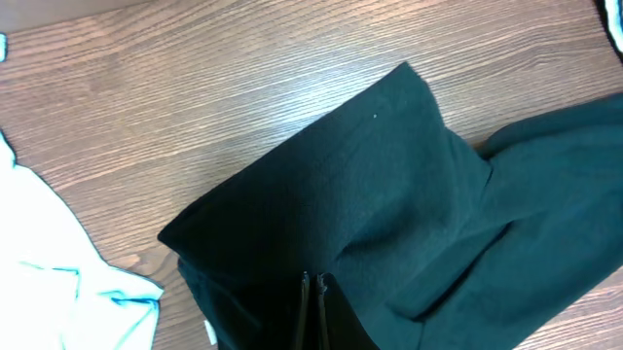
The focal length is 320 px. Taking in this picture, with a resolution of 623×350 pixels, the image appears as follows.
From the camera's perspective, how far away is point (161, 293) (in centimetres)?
32.5

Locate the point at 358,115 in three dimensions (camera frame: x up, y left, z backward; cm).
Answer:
(6.4, -4.8, -33.5)

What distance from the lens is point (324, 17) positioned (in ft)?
1.14

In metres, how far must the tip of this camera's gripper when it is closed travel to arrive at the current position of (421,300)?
0.29

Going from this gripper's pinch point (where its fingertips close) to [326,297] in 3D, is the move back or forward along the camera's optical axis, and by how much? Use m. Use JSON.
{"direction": "back", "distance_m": 0.021}

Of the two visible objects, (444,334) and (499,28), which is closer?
(444,334)

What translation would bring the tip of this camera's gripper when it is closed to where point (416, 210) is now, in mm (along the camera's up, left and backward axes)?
(0, -103, -216)

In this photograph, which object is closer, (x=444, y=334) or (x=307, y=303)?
(x=307, y=303)

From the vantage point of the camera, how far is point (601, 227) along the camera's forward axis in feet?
1.15

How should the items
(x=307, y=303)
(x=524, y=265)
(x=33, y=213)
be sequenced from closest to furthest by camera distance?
1. (x=307, y=303)
2. (x=33, y=213)
3. (x=524, y=265)

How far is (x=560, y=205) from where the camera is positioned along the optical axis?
1.123ft

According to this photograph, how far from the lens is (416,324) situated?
331 millimetres

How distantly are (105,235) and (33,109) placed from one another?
5.94 inches

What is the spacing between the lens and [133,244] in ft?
1.07

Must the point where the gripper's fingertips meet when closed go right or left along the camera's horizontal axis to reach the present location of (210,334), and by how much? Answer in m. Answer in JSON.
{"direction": "left", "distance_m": 0.106}

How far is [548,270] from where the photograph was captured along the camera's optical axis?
0.35 metres

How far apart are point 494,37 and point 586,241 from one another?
0.25m

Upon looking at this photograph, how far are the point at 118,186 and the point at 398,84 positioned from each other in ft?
1.04

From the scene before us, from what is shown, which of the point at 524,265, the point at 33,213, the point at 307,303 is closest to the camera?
the point at 307,303

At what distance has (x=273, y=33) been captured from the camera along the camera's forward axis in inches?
13.50

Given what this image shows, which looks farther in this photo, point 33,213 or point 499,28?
point 499,28

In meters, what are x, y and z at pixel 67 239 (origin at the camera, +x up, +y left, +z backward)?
(-0.065, 0.249, -0.317)

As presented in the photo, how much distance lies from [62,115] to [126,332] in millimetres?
233

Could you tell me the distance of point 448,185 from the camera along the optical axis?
0.32 m

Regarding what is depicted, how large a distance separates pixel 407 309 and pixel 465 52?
0.29 m

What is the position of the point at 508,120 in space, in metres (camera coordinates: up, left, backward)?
(0.064, -0.223, -0.357)

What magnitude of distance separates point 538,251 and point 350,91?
0.894 ft
